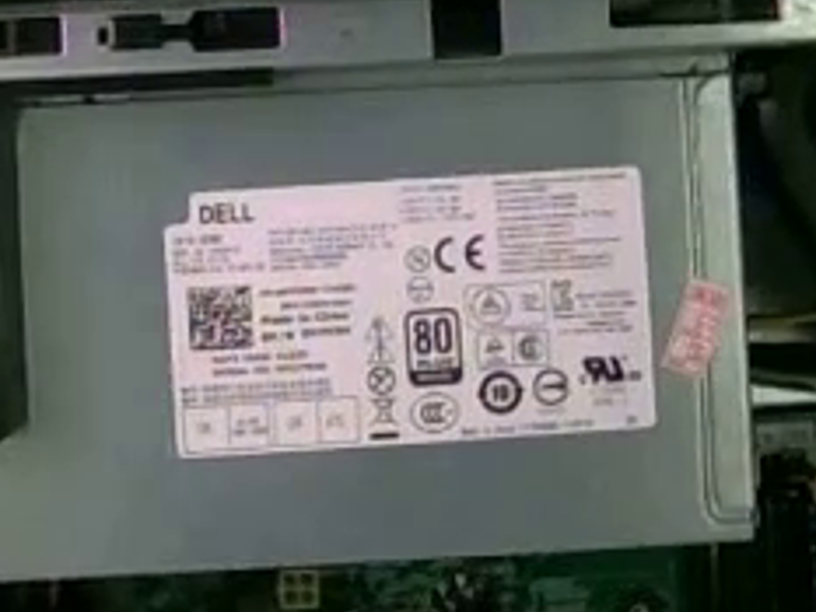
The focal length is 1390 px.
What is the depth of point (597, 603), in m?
0.362
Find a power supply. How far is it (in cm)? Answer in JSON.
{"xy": [330, 323], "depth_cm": 22.2}
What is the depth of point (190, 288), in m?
0.222
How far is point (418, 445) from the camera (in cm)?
22.2
